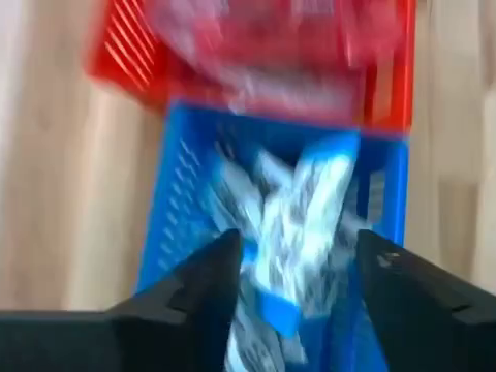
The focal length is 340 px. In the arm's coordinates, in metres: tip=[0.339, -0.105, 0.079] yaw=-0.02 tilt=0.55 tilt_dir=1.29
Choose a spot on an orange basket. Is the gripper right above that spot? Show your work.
Orange basket: pixel (132, 61)
Where the gripper would land: (283, 247)
Gap right in the picture ≈ -0.070 m
Gap up in the picture ≈ 0.088 m
Picture right, in the arm's axes = (cos(yaw), sin(yaw)) = (cos(-0.02), sin(-0.02)) = (1.000, -0.020)
Picture up, in the arm's axes = (-sin(yaw), cos(yaw)) = (0.020, 1.000)
Move = gap right × picture right + gap up × picture up = -0.070 × (1.000, -0.020) + 0.088 × (0.020, 1.000) = (-0.068, 0.089) m
Goal = tip + move = (0.339, -0.105) + (-0.068, 0.089) = (0.271, -0.016) m
Distance to move = √((-0.068)² + 0.089²) = 0.112 m
Lined up (within 0.02 m)? 0.112 ≥ 0.02, so no
